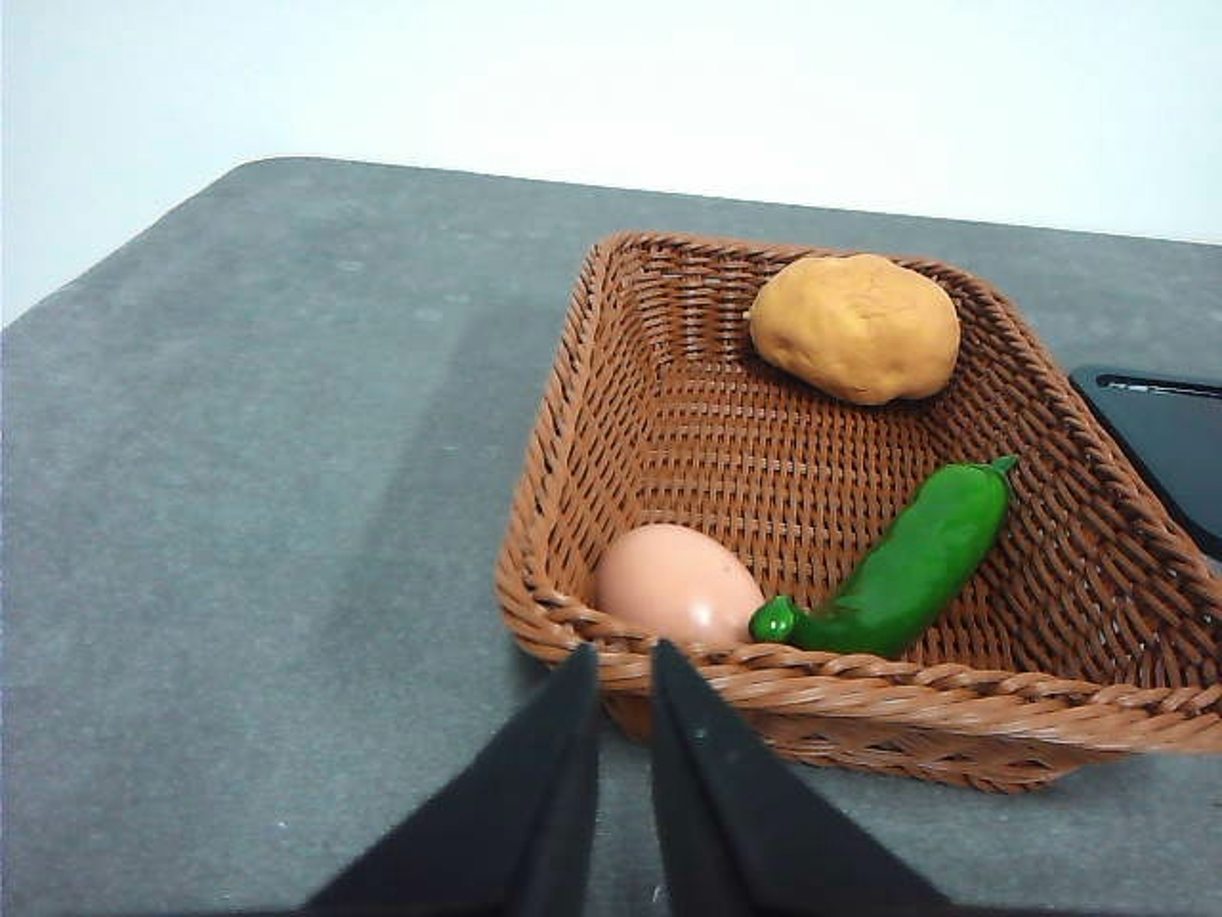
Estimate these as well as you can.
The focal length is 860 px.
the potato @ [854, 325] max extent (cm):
9.1
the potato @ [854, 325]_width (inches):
2.5
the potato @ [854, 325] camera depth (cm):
37.4
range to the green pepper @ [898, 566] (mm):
273
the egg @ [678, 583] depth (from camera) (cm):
24.2
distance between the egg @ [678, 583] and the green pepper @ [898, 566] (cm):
7.7
